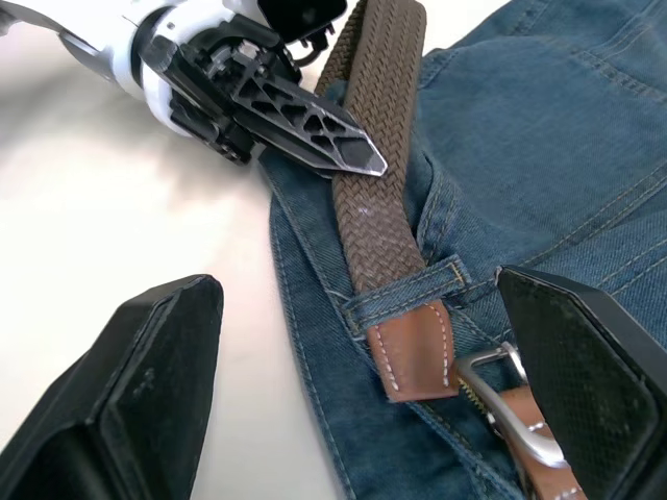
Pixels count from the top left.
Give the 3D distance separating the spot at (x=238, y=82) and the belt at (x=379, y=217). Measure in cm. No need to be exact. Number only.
8
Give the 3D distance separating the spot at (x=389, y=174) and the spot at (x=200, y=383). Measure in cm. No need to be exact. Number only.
12
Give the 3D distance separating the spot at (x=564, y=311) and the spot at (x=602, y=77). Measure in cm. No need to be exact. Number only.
22
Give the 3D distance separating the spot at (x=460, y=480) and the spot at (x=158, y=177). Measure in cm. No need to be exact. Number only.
19
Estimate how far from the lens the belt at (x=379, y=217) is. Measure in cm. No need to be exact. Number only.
17
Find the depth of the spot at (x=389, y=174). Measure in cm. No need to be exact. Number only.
18
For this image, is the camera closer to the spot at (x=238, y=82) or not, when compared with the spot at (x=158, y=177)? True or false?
true
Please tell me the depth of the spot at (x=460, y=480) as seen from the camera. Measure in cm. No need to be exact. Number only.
12
